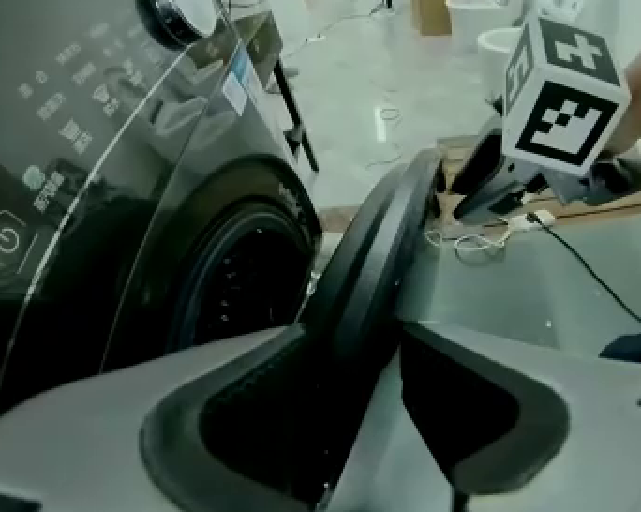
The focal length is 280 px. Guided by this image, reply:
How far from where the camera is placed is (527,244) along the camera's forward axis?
0.74 m

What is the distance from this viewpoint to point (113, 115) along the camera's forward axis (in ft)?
0.40

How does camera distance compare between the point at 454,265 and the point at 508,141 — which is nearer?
the point at 508,141

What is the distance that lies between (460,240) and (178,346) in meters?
0.83

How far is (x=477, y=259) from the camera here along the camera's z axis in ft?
2.54

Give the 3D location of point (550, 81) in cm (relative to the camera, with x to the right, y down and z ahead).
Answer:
(12.5, -8.9, 10.4)

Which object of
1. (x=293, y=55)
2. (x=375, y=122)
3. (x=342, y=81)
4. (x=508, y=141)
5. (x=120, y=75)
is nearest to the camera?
(x=120, y=75)

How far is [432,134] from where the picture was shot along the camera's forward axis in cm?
137.6

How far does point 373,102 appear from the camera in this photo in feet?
5.33

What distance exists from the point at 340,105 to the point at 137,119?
181.5 cm

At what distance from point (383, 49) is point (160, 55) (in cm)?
245.7

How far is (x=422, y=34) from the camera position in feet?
6.24

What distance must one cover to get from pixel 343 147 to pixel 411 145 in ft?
1.25

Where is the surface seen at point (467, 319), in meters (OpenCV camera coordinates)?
(0.390, 0.186, 0.716)

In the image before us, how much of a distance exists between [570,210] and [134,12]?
1.23 m

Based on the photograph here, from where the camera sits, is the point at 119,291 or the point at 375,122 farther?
the point at 375,122

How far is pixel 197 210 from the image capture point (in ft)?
0.65

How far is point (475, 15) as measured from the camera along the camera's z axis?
1.36m

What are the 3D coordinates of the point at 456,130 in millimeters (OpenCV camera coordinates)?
(754, -675, 1340)

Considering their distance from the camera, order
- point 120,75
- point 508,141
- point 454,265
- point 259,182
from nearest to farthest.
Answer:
point 120,75
point 508,141
point 259,182
point 454,265

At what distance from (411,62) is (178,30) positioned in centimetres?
219.2

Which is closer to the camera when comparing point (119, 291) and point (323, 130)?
point (119, 291)

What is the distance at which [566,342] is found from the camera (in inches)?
23.65
